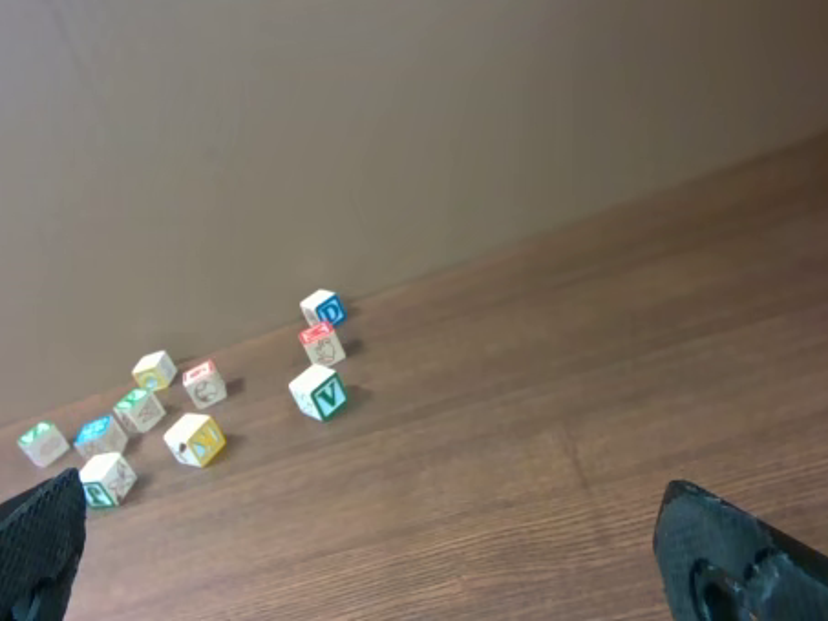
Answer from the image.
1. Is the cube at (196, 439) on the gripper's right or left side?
left
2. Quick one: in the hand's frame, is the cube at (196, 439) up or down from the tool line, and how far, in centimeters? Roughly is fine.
down: 23
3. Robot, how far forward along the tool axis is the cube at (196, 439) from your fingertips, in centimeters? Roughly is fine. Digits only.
30
